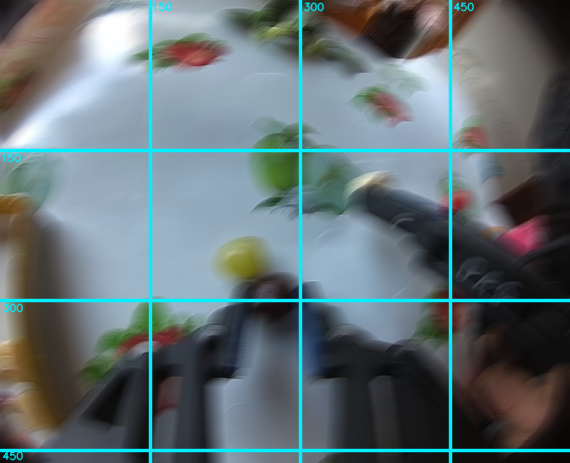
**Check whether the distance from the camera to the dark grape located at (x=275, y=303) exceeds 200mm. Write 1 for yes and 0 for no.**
0

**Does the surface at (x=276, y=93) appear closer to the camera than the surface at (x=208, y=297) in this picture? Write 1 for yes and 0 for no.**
0

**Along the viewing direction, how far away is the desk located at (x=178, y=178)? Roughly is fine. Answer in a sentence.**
In this image, the depth of the desk located at (x=178, y=178) is roughly 134mm.

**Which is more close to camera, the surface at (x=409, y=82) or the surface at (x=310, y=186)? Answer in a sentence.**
Of the two, the surface at (x=409, y=82) and the surface at (x=310, y=186), the one nearest the camera is the surface at (x=310, y=186).

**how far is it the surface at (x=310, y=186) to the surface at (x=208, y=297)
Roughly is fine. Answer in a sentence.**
From the surface at (x=310, y=186) to the surface at (x=208, y=297) it is 106mm.

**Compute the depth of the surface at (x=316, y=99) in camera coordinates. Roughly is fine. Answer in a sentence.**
The surface at (x=316, y=99) is at a depth of 191mm.

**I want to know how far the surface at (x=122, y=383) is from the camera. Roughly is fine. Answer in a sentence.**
The distance from the camera to the surface at (x=122, y=383) is 48mm.

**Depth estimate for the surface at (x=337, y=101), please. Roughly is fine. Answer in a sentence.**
In camera coordinates, the surface at (x=337, y=101) has a depth of 204mm.

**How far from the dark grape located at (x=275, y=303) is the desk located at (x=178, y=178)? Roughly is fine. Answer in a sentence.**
The distance separating the desk located at (x=178, y=178) and the dark grape located at (x=275, y=303) is roughly 100mm.

